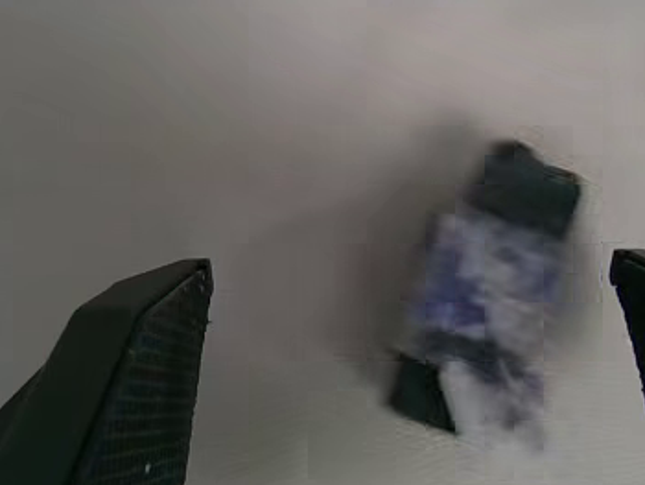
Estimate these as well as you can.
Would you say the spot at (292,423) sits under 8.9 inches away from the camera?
yes
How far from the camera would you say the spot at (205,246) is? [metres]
0.117
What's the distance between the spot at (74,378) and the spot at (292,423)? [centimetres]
5.2
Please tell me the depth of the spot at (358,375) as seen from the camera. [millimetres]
114
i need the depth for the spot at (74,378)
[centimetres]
6.7
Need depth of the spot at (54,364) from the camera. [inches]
2.7
